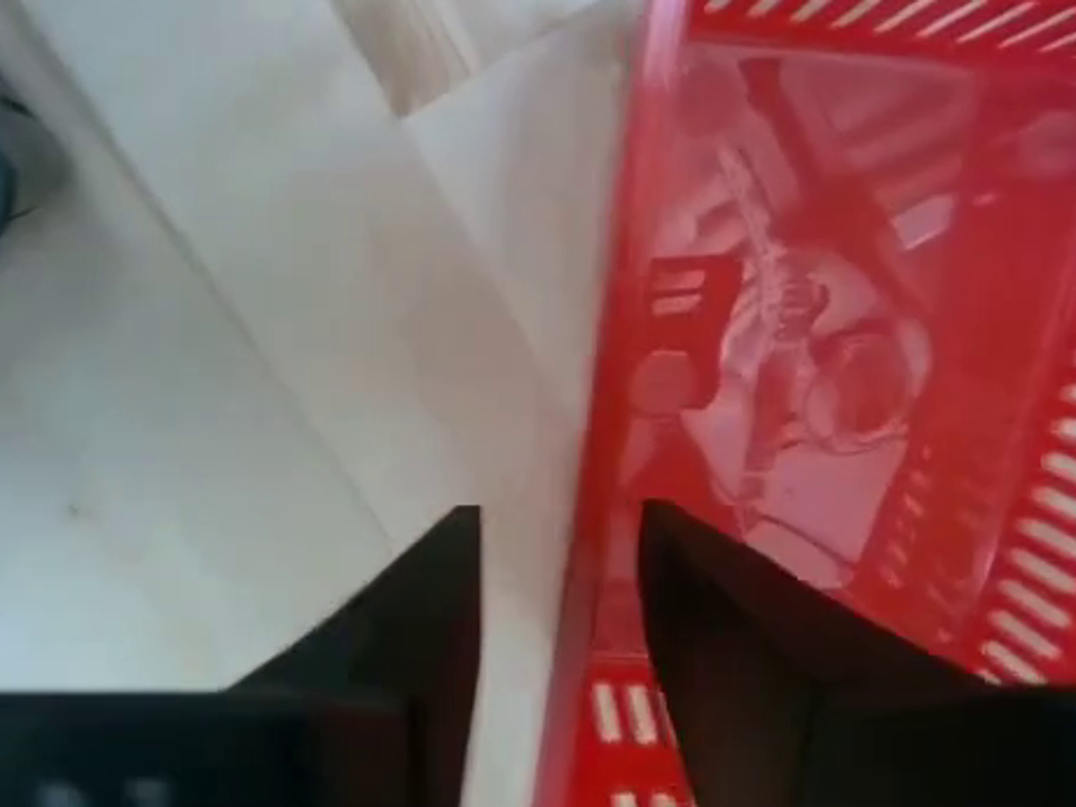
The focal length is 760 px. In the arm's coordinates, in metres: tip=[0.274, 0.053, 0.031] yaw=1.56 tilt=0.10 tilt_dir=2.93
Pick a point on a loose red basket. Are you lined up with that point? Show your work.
Loose red basket: at (854, 288)
Spot straight below the gripper: (528, 432)
Gap right in the picture ≈ 0.065 m
Gap up in the picture ≈ 0.030 m
Picture right, in the arm's axes = (cos(yaw), sin(yaw)) = (cos(1.56), sin(1.56)) = (0.011, 1.000)
Picture up, in the arm's axes = (-sin(yaw), cos(yaw)) = (-1.000, 0.011)
Move = gap right × picture right + gap up × picture up = 0.065 × (0.011, 1.000) + 0.030 × (-1.000, 0.011) = (-0.029, 0.065) m
Target = tip + move = (0.274, 0.053) + (-0.029, 0.065) = (0.245, 0.118) m
Distance to move = √((-0.029)² + 0.065²) = 0.071 m
Lined up (within 0.02 m)? 0.071 ≥ 0.02, so no
